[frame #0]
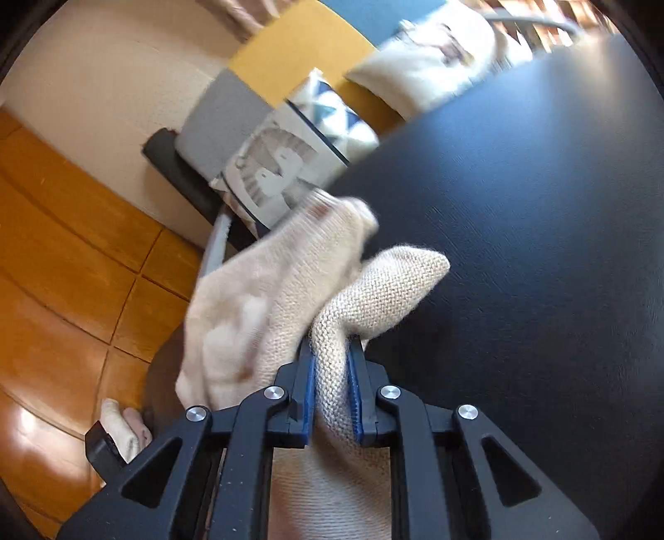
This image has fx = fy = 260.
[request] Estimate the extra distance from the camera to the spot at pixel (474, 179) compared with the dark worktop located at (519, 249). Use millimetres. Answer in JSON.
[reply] {"value_mm": 46}
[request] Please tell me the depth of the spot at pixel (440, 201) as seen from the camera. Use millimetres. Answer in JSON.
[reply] {"value_mm": 180}
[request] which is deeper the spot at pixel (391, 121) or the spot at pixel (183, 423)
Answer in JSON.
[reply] {"value": "spot at pixel (391, 121)"}
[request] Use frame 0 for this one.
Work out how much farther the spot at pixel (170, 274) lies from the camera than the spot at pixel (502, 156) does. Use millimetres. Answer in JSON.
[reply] {"value_mm": 949}
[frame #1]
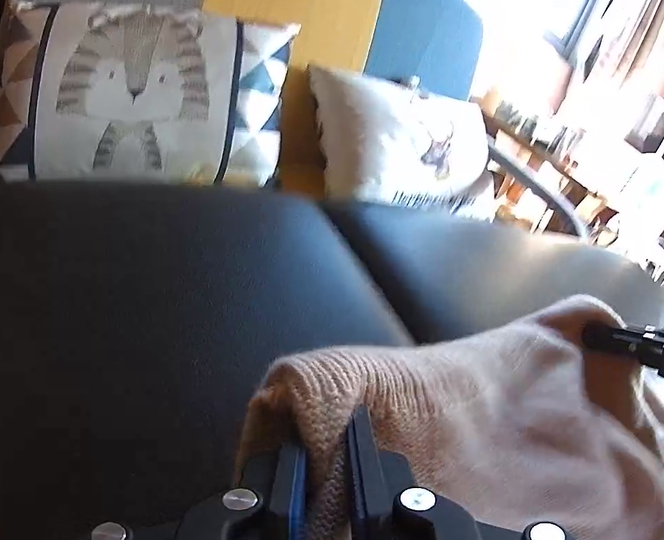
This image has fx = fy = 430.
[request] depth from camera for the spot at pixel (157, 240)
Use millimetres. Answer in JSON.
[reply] {"value_mm": 228}
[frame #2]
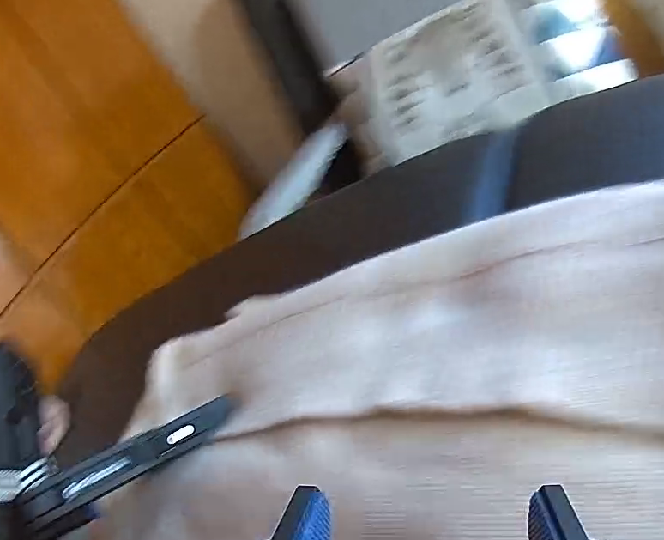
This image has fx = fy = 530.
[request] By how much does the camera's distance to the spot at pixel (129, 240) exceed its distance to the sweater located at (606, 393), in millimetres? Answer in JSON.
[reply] {"value_mm": 1092}
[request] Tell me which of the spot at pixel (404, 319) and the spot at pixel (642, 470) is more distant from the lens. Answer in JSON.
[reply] {"value": "spot at pixel (404, 319)"}
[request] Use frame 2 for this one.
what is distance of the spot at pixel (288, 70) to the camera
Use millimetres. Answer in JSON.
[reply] {"value_mm": 1181}
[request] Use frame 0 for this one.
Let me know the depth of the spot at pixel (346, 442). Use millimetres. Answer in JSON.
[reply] {"value_mm": 86}
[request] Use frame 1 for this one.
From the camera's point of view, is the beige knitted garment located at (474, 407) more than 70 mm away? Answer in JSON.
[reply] {"value": true}
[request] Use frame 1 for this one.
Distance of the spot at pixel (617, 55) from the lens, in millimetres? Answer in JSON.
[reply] {"value_mm": 1343}
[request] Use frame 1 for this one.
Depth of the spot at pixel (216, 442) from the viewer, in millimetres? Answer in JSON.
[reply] {"value_mm": 146}
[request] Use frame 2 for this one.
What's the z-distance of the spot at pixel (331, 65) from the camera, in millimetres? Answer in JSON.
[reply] {"value_mm": 1064}
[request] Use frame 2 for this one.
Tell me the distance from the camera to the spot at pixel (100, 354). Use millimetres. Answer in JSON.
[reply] {"value_mm": 773}
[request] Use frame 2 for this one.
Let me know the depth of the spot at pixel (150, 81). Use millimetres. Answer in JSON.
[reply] {"value_mm": 1431}
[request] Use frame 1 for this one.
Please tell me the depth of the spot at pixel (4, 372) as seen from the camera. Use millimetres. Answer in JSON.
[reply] {"value_mm": 128}
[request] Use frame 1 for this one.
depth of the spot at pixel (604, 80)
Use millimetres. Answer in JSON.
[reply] {"value_mm": 1435}
